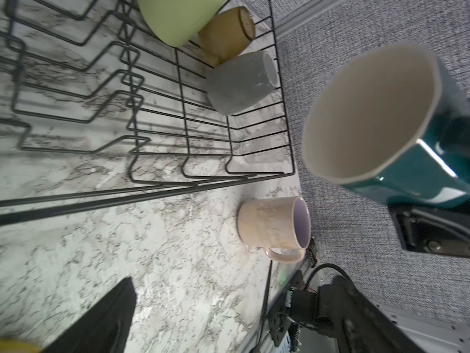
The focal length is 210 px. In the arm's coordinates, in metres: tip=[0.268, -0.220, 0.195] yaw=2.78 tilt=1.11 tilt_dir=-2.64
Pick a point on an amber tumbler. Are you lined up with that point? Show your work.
Amber tumbler: at (226, 34)
Where the gripper would land if lowered straight down: (228, 291)
Gap right in the picture ≈ 0.128 m
Gap up in the picture ≈ 0.311 m
Picture right, in the arm's axes = (cos(yaw), sin(yaw)) = (cos(2.78), sin(2.78)) = (-0.935, 0.354)
Picture up, in the arm's axes = (-sin(yaw), cos(yaw)) = (-0.354, -0.935)
Move = gap right * picture right + gap up * picture up = 0.128 * (-0.935, 0.354) + 0.311 * (-0.354, -0.935) = (-0.230, -0.245) m
New position = tip + move = (0.268, -0.220) + (-0.230, -0.245) = (0.038, -0.465) m
Distance to move = sqrt((-0.230)^2 + (-0.245)^2) = 0.336 m
Lined up (within 0.02 m)? 0.336 >= 0.02, so no
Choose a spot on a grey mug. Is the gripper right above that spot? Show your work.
Grey mug: at (241, 83)
Where the gripper would land if lowered straight down: (228, 291)
Gap right in the picture ≈ 0.153 m
Gap up in the picture ≈ 0.235 m
Picture right, in the arm's axes = (cos(yaw), sin(yaw)) = (cos(2.78), sin(2.78)) = (-0.935, 0.354)
Picture up, in the arm's axes = (-sin(yaw), cos(yaw)) = (-0.354, -0.935)
Move = gap right * picture right + gap up * picture up = 0.153 * (-0.935, 0.354) + 0.235 * (-0.354, -0.935) = (-0.226, -0.166) m
New position = tip + move = (0.268, -0.220) + (-0.226, -0.166) = (0.042, -0.386) m
Distance to move = sqrt((-0.226)^2 + (-0.166)^2) = 0.280 m
Lined up (within 0.02 m)? 0.280 >= 0.02, so no
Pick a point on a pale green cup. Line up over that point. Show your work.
Pale green cup: at (178, 7)
Where the gripper would land if lowered straight down: (228, 291)
Gap right in the picture ≈ 0.035 m, ignoring height (the point only appears left of the landing spot because of the viewpoint)
Gap up in the picture ≈ 0.270 m
Picture right, in the arm's axes = (cos(yaw), sin(yaw)) = (cos(2.78), sin(2.78)) = (-0.935, 0.354)
Picture up, in the arm's axes = (-sin(yaw), cos(yaw)) = (-0.354, -0.935)
Move = gap right * picture right + gap up * picture up = 0.035 * (-0.935, 0.354) + 0.270 * (-0.354, -0.935) = (-0.128, -0.240) m
New position = tip + move = (0.268, -0.220) + (-0.128, -0.240) = (0.140, -0.460) m
Distance to move = sqrt((-0.128)^2 + (-0.240)^2) = 0.272 m
Lined up before moving (within 0.02 m)? 0.272 >= 0.02, so no
